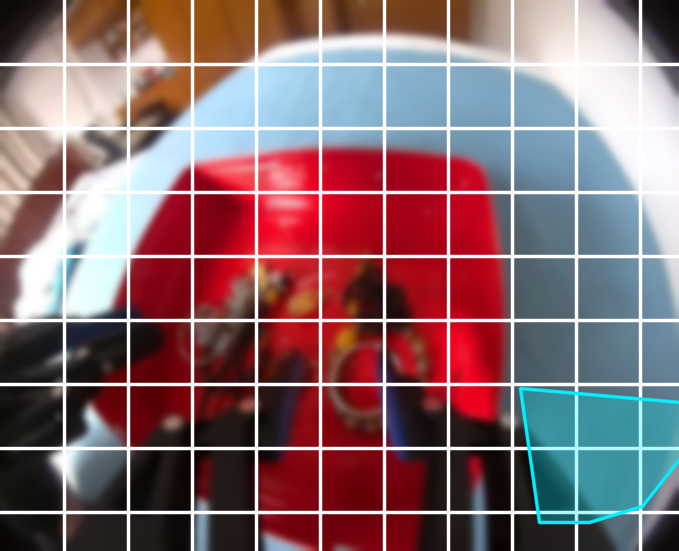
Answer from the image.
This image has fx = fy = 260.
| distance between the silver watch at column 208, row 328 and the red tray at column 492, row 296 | 0.185 m. |
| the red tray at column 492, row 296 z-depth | 0.112 m. |
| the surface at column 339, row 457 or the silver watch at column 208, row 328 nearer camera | The surface at column 339, row 457. |
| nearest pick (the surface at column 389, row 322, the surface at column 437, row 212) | The surface at column 389, row 322. |
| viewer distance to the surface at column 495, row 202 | 0.202 m. |
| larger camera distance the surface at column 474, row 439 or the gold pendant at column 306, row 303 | The gold pendant at column 306, row 303. |
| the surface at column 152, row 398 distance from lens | 0.173 m. |
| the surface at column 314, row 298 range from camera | 0.186 m. |
